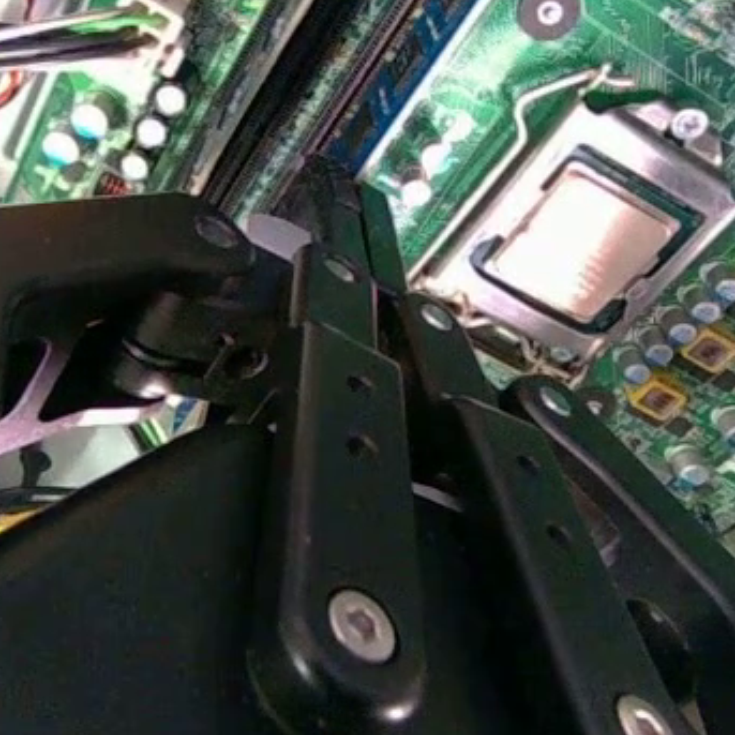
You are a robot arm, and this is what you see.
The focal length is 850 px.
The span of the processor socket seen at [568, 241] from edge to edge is 5.6 cm.
